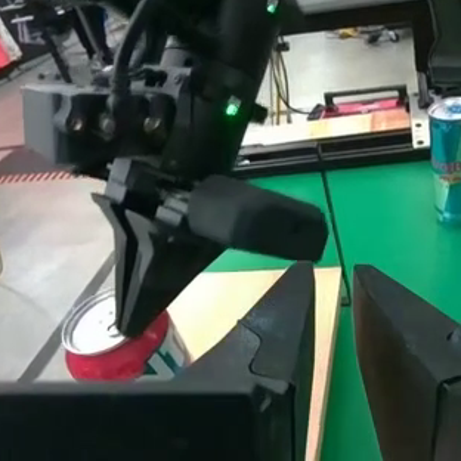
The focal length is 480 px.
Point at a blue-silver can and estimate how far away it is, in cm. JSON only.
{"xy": [454, 111], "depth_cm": 47.8}
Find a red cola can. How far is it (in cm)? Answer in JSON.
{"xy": [110, 356], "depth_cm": 27.5}
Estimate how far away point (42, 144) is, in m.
0.21
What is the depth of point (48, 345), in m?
1.76
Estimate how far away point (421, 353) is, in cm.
6.5
